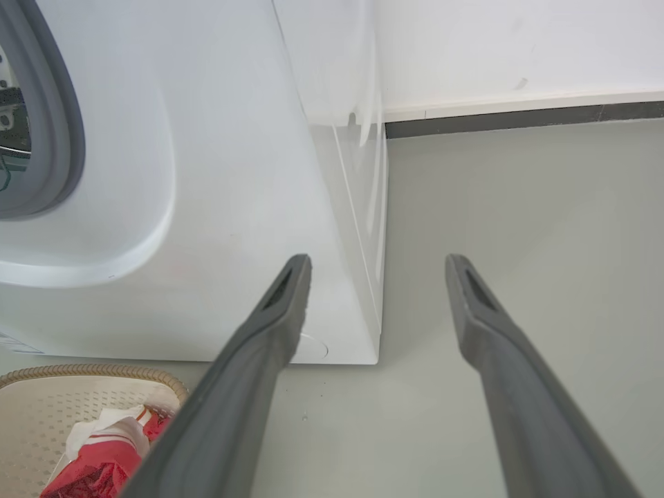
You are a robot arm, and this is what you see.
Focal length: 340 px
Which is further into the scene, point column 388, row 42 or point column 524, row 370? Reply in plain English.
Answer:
The farther one is point column 388, row 42.
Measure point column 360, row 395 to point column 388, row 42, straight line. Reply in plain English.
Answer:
66.6 cm
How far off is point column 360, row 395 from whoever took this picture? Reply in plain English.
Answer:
Its depth is about 46.1 cm.
